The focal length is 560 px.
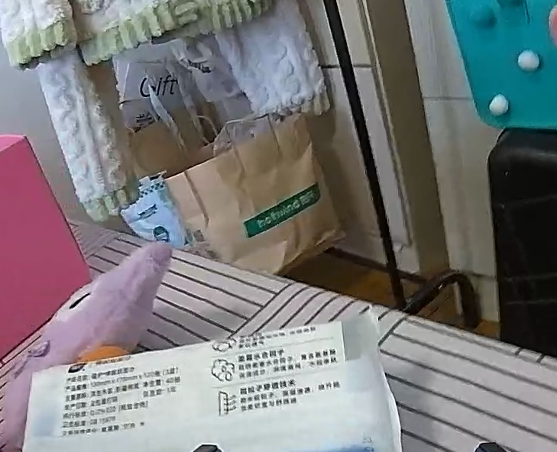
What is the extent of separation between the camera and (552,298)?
28.60 inches

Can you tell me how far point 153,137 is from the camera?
146.0 cm

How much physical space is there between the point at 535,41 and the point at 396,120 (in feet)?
1.96

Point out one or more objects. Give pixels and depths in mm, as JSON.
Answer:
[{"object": "white-and-blue tissue pack", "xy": [214, 410], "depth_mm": 171}]

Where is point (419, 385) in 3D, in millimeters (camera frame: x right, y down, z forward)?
(53, 60, 206)

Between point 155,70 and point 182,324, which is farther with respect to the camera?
point 155,70

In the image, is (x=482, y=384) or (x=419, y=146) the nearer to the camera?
(x=482, y=384)

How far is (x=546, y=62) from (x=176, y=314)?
1.852 ft

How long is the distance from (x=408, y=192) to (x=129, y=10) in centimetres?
73.1

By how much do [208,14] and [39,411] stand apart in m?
0.96

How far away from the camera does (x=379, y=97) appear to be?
1.19 meters

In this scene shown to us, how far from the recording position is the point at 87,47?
95.7cm

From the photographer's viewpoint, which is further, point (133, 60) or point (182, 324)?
point (133, 60)

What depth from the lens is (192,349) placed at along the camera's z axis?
0.19 m

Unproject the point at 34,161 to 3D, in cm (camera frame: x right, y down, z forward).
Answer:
(-14.8, -4.4, 32.3)

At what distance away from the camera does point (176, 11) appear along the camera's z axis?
0.97 metres

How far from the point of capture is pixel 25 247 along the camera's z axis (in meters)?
0.32

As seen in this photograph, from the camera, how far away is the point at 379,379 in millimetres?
168
